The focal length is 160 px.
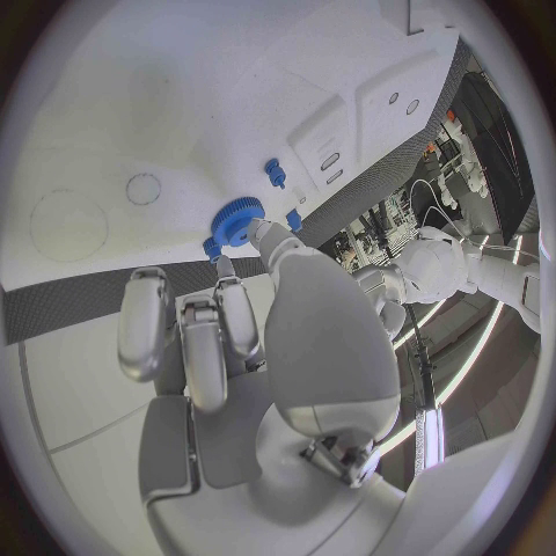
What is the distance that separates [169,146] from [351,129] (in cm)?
15.8

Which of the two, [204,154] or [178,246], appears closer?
[204,154]

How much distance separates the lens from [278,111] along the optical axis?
0.273 feet

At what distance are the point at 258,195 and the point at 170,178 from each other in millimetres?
92

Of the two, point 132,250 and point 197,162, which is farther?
point 132,250

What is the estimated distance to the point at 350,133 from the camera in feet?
0.40

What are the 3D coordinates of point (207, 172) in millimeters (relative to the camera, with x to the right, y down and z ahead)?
(-47, -62, 99)

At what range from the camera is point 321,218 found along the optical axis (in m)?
0.35

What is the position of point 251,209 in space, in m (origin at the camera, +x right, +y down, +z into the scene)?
(-0.021, -0.056, 0.153)

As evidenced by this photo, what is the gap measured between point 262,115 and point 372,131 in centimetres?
13.5

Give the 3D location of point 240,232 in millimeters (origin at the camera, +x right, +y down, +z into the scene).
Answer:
(-33, -38, 158)

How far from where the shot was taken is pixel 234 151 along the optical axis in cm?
9.6

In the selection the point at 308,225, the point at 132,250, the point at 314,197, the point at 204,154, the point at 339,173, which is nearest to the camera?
the point at 204,154

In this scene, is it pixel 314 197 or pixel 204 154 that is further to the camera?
pixel 314 197

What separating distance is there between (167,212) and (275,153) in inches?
3.83

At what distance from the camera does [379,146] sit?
156 mm

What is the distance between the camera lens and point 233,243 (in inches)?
6.63

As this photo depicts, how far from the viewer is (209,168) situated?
97mm

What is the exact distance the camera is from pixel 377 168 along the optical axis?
0.25 meters

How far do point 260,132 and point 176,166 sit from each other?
0.196ft

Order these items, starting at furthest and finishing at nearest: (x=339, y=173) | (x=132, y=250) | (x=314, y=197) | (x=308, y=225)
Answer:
(x=308, y=225) > (x=314, y=197) > (x=339, y=173) > (x=132, y=250)

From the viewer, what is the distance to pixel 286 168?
0.460ft

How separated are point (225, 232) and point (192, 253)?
0.06m
